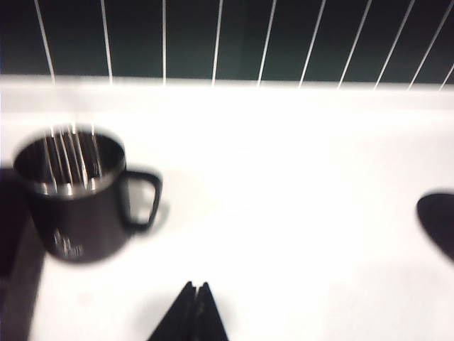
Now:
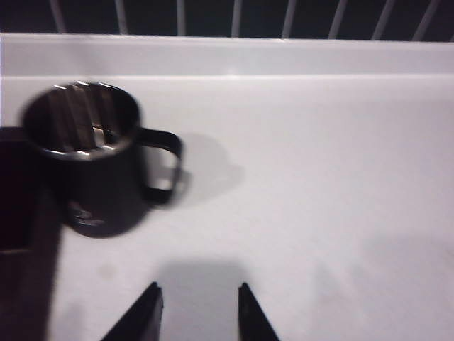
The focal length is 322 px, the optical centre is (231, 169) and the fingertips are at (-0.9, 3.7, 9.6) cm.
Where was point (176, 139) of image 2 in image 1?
[156, 175]
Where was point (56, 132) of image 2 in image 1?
[45, 173]
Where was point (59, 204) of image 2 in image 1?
[41, 237]
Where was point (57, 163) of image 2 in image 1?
[44, 202]
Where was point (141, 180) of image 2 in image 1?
[122, 212]
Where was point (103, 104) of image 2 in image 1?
[89, 147]
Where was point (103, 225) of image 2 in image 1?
[82, 254]
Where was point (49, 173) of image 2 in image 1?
[35, 210]
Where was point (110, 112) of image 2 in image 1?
[94, 155]
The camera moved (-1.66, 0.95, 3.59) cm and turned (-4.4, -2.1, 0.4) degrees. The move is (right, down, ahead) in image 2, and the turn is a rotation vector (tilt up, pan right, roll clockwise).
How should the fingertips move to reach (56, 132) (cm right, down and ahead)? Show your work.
Match in image 1: (45, 173)
Lens distortion: small, but there's too little parallax to triangulate reliably
Depth ≈ 26.2 cm
Right of the camera = (x - centre x) * depth / focal length = (56 - 231) * 26.2 / 322 = -14.2 cm
Down from the camera = (y - centre y) * depth / focal length = (132 - 169) * 26.2 / 322 = -3.0 cm
Offset = (right, down, depth) - fingertips = (-14.2, -3.0, 26.2) - (-0.9, 3.7, 9.6) = (-13.3, -6.7, 16.6) cm
Between the fingers? no
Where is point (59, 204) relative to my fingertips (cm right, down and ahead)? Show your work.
Match in image 1: (41, 237)
Lens distortion: small
Without the rotation = (41, 237) rotated by (4.4, 2.1, -0.4) degrees = (59, 212)
Disparity in y = 212 - 204 = 8 px, too small to triangulate
Depth ≈ 26.5 cm
Right of the camera ≈ -14.0 cm
Down from the camera ≈ 2.9 cm
Offset = (right, down, depth) - fingertips = (-14.0, 2.9, 26.5) - (-0.9, 3.7, 9.6) = (-13.1, -0.8, 16.9) cm
Between the fingers? no
